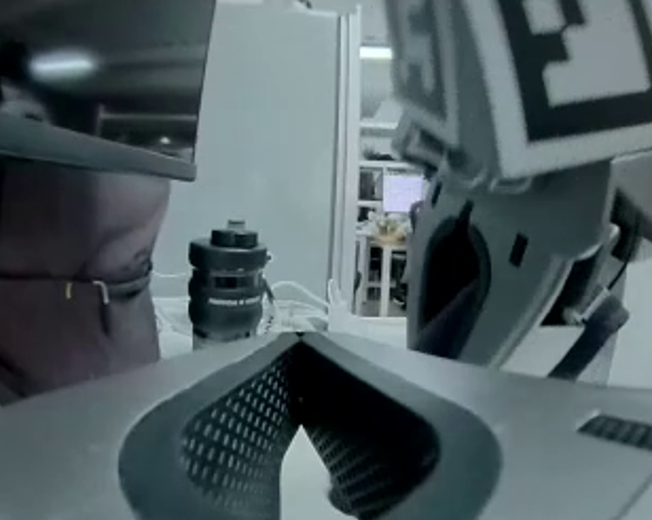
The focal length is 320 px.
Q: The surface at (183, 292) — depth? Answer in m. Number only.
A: 0.710
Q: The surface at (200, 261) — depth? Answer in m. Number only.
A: 0.321
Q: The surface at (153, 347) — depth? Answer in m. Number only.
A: 0.379
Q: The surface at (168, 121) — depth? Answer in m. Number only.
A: 0.176
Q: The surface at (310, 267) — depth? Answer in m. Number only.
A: 0.774
